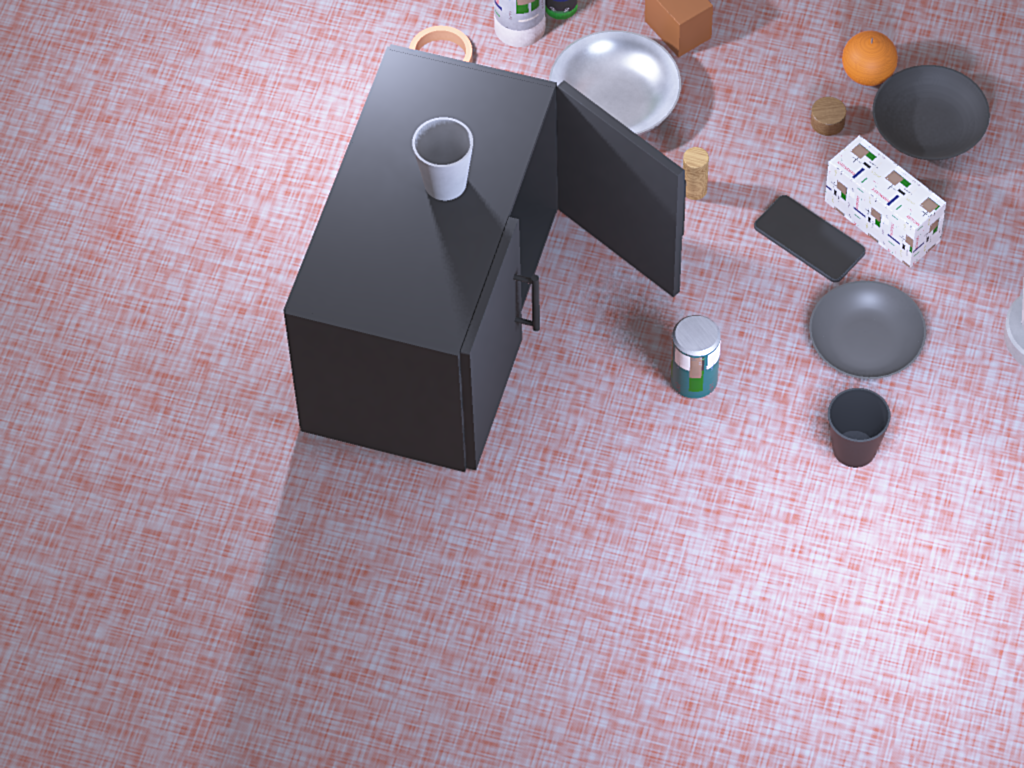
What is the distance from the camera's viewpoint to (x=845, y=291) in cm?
488.6

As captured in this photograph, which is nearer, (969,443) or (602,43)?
(969,443)

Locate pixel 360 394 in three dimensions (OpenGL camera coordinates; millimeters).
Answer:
(-204, -14, -4676)

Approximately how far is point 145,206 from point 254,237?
17.0 centimetres

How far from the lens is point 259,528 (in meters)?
4.73

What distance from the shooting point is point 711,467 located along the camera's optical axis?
4.77m

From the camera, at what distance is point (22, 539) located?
4.73m

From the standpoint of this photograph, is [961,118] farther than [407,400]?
Yes

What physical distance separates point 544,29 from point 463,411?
77.5 cm

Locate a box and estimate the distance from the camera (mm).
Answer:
(680,22), 5070 mm

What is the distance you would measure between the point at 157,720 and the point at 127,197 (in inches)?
33.25

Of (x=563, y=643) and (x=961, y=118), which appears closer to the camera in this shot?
(x=563, y=643)

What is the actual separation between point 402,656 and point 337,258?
0.54 m

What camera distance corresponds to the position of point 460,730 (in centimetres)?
456.9

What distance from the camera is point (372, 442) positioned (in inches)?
188.15

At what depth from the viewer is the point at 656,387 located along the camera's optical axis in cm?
484.0

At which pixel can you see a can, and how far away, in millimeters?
(695, 356), 4729 millimeters

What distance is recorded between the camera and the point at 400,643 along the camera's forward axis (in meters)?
4.64

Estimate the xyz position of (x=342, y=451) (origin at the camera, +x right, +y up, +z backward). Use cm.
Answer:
(-23.5, -9.3, -479.5)
